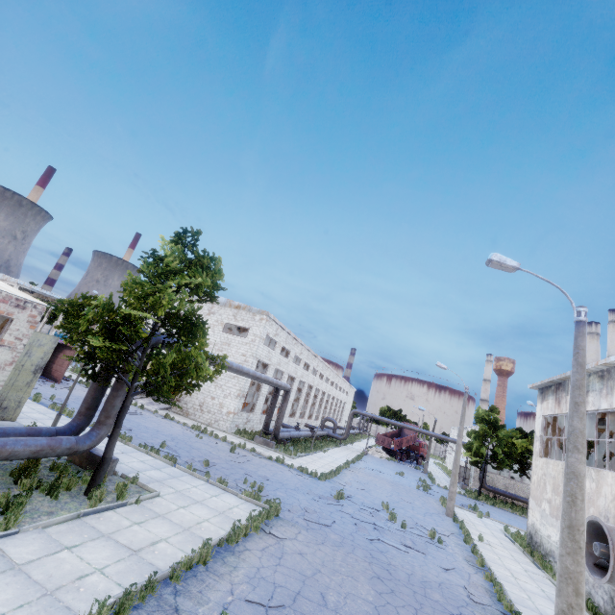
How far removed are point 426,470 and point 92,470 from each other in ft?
139

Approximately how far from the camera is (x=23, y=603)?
523 cm

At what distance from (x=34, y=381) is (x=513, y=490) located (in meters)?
48.3

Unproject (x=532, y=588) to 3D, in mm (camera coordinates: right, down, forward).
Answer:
(9395, 11719, 12820)

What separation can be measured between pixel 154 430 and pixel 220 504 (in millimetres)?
10270

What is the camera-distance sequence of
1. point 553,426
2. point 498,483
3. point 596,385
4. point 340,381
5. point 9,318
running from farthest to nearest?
point 340,381
point 498,483
point 553,426
point 596,385
point 9,318

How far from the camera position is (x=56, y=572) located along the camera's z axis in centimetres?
611

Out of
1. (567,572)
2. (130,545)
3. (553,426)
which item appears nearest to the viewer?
(567,572)

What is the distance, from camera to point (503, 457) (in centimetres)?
3269

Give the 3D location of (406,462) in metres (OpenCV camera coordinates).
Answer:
(15.70, 24.49, 48.53)

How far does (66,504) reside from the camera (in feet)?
28.1

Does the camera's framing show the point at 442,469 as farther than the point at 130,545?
Yes

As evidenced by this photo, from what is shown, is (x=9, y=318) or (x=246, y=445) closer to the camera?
(x=9, y=318)

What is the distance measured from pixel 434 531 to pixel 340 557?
763 centimetres

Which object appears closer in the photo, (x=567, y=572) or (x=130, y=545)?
(x=567, y=572)

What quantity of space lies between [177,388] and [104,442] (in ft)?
25.3

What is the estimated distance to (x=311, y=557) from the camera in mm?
9750

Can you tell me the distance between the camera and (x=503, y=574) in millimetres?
13414

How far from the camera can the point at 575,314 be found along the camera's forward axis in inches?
330

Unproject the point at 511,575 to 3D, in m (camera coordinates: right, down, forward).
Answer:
(9.04, 11.85, 13.62)

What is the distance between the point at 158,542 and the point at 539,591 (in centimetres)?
1536

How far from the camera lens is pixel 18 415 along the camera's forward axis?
527 inches

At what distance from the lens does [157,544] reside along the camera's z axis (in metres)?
8.00
